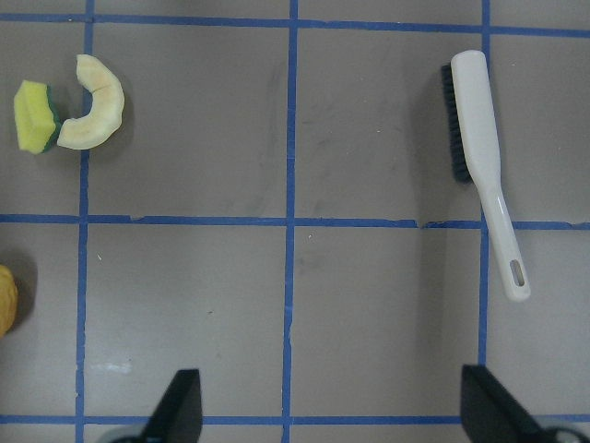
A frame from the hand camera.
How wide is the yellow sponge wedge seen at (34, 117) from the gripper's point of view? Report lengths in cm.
4.7cm
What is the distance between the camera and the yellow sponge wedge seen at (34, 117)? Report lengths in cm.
46.7cm
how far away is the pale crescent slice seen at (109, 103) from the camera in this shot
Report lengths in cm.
48.1cm
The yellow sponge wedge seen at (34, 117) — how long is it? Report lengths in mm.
79mm
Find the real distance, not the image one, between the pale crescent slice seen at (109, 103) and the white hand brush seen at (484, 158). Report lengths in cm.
42.2cm
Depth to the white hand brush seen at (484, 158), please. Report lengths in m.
0.463m
